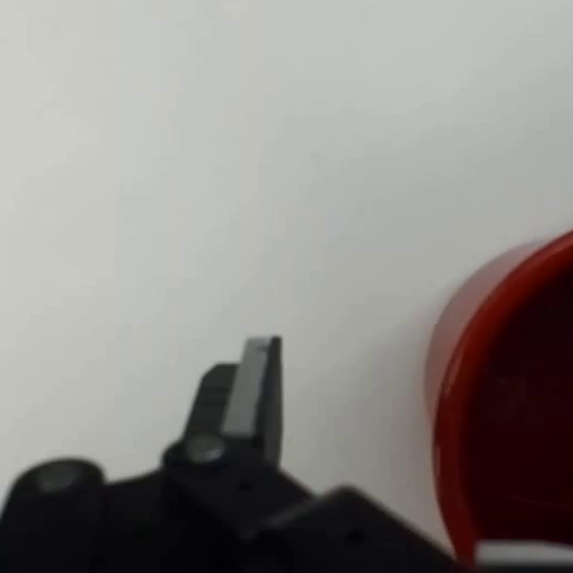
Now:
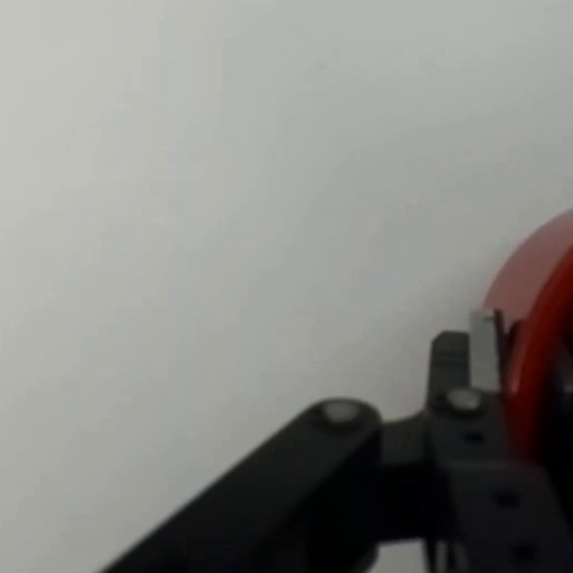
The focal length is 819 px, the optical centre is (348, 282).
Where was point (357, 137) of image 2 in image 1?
[348, 222]
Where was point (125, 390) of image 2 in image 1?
hidden
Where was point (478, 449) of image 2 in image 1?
on the gripper
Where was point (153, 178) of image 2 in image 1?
[143, 268]
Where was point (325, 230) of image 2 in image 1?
[319, 315]
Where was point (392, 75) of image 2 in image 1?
[381, 158]
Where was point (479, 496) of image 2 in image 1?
on the gripper
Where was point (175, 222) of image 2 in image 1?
[166, 312]
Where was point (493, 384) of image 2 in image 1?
on the gripper
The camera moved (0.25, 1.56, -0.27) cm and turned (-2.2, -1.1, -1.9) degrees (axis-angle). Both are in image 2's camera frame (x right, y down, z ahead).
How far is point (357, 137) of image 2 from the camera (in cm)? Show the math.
In image 1: (348, 222)
Lens distortion: small
Corrected for the turn = (348, 222) rotated by (2.2, 1.1, 1.9) degrees = (366, 191)
Parallax in y = 191 - 137 = 54 px
Pixels from centre = 191 - 282 = -91 px
Depth = (focal length * move down - pixels from centre * move ahead) / parallax = (819 * 1.56 - (-91) * (-0.27)) / 54 = (1277.64 - 24.57) / 54 = 1253.07 / 54 = 23.2 cm
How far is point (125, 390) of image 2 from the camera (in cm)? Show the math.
In image 1: hidden, so can't triangulate
Depth by eye: about 24.5 cm
